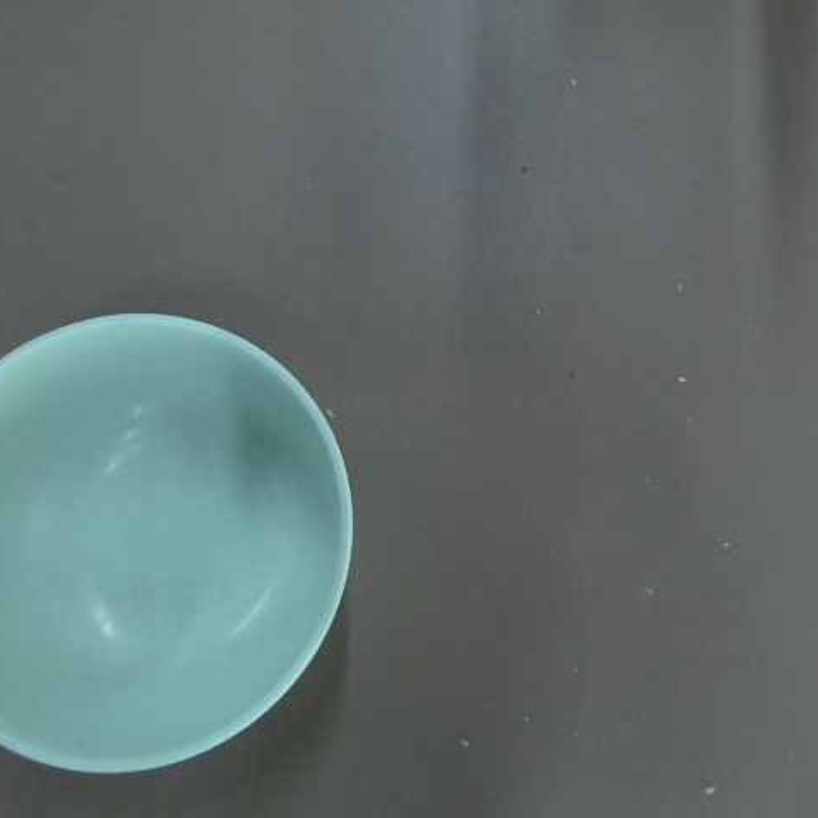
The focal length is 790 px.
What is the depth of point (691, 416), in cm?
30.1
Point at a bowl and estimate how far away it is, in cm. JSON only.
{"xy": [147, 524], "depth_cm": 28.0}
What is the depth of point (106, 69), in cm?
31.7
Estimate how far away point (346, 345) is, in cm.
30.2
